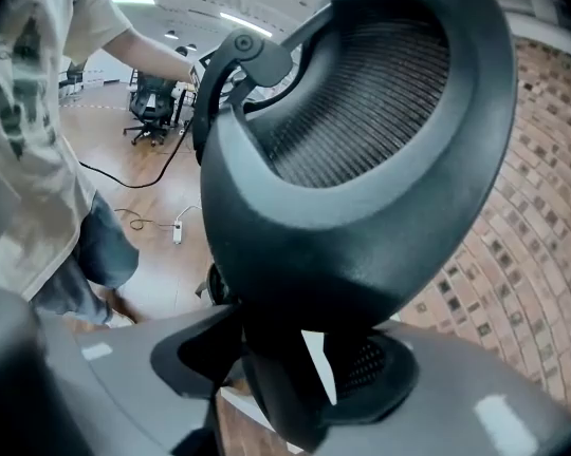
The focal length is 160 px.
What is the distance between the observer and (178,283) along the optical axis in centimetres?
87.5

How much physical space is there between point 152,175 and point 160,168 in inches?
6.71

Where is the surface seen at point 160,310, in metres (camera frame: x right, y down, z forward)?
(-0.721, 0.478, 0.715)

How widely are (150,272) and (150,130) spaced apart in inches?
87.15

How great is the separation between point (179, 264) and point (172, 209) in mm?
542

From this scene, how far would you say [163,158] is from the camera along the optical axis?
5.126ft

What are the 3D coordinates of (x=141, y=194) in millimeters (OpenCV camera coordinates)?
(-1283, -298, 1116)

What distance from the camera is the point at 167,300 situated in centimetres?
77.6

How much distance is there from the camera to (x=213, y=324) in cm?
7.5

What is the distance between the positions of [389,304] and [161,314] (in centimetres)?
109.9

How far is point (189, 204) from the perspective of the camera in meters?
1.351

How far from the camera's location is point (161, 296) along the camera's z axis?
0.769 meters

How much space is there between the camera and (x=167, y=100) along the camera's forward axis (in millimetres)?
1436

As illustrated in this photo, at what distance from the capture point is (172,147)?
1.815m

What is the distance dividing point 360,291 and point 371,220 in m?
0.028

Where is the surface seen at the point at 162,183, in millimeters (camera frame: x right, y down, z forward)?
(-1233, -452, 1334)

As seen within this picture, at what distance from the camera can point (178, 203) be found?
4.225 ft

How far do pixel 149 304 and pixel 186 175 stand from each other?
1.400m
